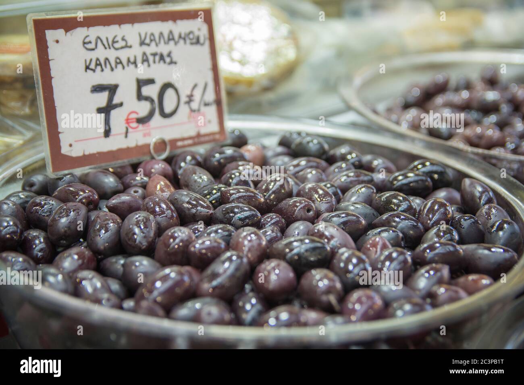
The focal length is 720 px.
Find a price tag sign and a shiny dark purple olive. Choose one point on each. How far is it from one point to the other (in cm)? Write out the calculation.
Price tag sign: at (125, 83), depth ~ 40.0 cm
Shiny dark purple olive: at (204, 311), depth ~ 28.5 cm
Gap in the image plane ~ 11.9 cm
Depth gap = 40.0 - 28.5 = 11.5 cm
Straight-line distance = sqrt(gap in the image plane**2 + depth gap**2) = sqrt(11.9**2 + 11.5**2) = 16.5 cm
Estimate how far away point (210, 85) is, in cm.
43.1
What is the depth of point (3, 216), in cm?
34.1
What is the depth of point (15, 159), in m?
0.396
